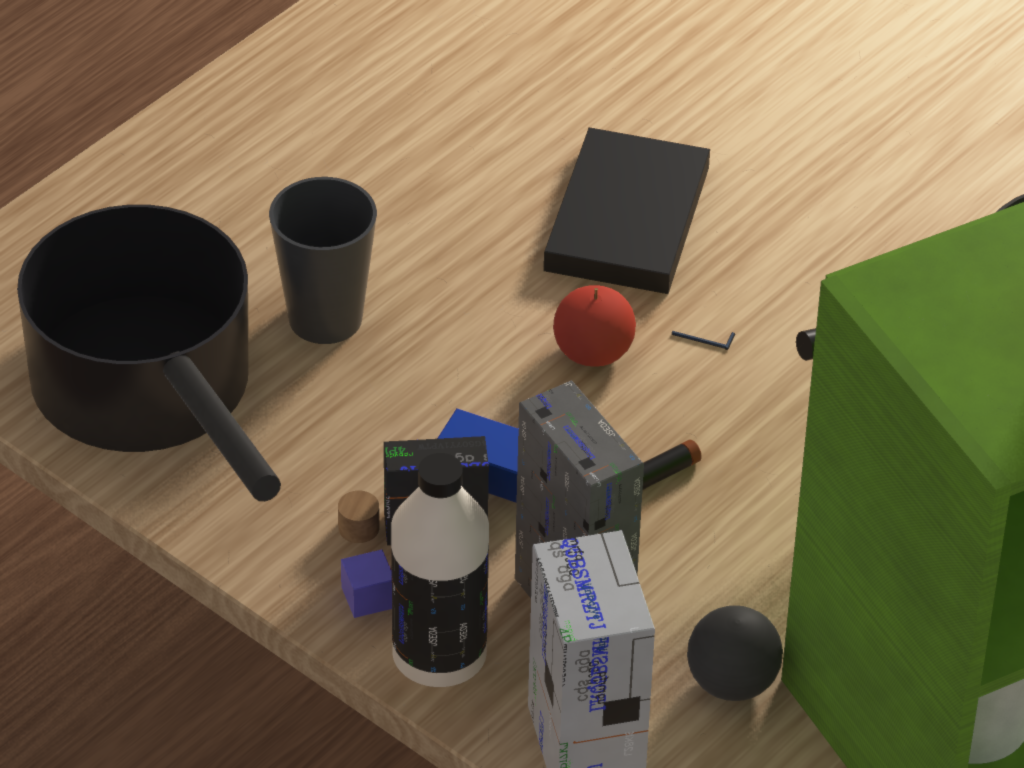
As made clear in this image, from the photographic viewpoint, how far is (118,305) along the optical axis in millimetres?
3039

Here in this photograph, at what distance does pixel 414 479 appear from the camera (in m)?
2.83

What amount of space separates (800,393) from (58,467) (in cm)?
55.8

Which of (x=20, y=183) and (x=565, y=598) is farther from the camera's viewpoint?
(x=20, y=183)

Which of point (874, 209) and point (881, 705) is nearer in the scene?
point (881, 705)

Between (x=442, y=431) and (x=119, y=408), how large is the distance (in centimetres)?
23.7

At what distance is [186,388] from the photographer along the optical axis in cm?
284.5

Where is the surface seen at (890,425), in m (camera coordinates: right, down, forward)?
(0.238, 0.026, 2.492)

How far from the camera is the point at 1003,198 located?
3.15 m

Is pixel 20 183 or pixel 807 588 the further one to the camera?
pixel 20 183

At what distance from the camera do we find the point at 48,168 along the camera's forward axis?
169.09 inches

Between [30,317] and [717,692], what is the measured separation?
0.61 meters

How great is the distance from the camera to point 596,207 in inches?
122.00

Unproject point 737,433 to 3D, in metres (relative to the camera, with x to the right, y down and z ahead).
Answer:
(0.168, 0.037, 2.960)

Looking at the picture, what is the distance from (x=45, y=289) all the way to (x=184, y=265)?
108mm

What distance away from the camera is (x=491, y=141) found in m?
3.18

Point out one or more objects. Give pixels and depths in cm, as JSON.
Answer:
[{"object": "cylinder", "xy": [358, 516], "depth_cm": 286.2}, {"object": "cube", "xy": [367, 583], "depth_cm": 280.7}]

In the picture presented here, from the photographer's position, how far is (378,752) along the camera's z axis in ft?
12.24
